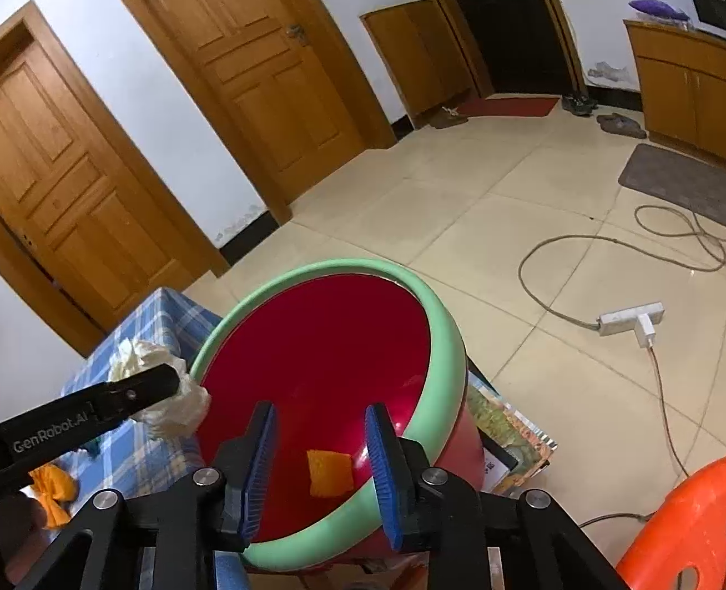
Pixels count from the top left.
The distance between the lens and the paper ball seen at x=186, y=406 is 17.0 centimetres.
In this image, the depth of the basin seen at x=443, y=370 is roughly 16.5 centimetres.
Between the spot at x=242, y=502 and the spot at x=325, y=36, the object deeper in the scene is the spot at x=325, y=36.
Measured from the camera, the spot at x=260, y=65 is 164.5 centimetres away.
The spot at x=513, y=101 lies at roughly 196.3 centimetres from the camera.
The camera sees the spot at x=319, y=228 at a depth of 164.4 centimetres.
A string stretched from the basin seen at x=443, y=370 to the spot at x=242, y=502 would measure 12.1 centimetres.
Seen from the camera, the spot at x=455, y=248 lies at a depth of 111.5 centimetres.
